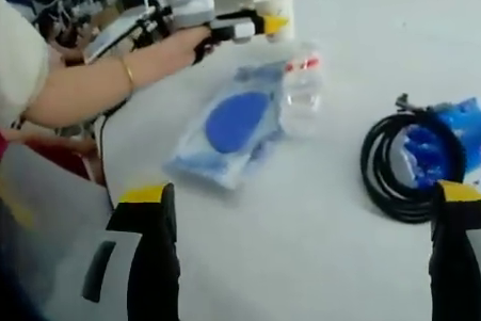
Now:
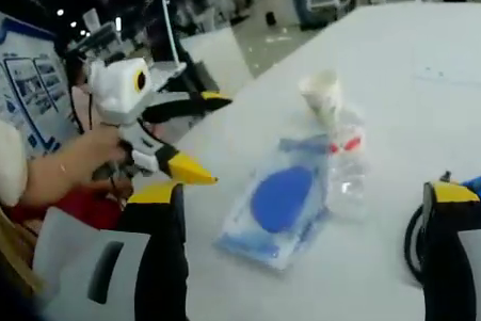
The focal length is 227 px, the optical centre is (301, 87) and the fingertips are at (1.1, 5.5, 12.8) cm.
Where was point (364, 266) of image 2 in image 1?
[318, 186]
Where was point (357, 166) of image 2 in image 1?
[311, 83]
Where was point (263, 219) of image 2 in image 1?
[217, 141]
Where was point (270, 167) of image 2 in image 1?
[226, 93]
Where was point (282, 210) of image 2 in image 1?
[235, 133]
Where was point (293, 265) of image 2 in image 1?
[244, 184]
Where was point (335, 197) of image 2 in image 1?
[288, 115]
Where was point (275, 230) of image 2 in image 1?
[227, 151]
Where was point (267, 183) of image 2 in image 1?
[222, 108]
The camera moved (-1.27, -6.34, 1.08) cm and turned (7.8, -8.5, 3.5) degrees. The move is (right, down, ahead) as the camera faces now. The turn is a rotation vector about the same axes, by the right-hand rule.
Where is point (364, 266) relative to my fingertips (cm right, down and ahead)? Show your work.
In image 1: (318, 186)
Lens distortion: too large to triangulate
Depth: about 17.4 cm
Right of the camera: about 6.5 cm
Down from the camera: about 18.6 cm
From the fingertips = (right, down, depth) - fingertips = (6.5, 18.6, 17.4) - (1.1, 5.5, 12.8) = (5.4, 13.1, 4.6) cm
Between the fingers? no
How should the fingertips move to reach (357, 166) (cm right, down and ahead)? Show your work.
In image 1: (311, 83)
Lens distortion: too large to triangulate
Depth: about 24.5 cm
Right of the camera: about 6.4 cm
Down from the camera: about 9.2 cm
From the fingertips = (right, down, depth) - fingertips = (6.4, 9.2, 24.5) - (1.1, 5.5, 12.8) = (5.3, 3.7, 11.7) cm
Between the fingers? no
